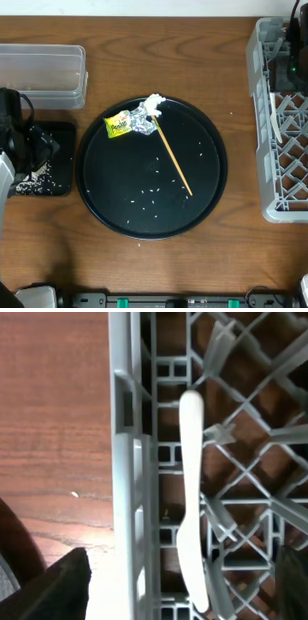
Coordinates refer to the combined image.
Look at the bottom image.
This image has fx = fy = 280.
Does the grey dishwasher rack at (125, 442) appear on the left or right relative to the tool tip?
Left
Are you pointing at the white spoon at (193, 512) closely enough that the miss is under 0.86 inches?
No
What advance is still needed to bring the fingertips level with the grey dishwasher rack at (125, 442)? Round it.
6 centimetres
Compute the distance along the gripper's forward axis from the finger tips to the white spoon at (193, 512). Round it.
11 centimetres
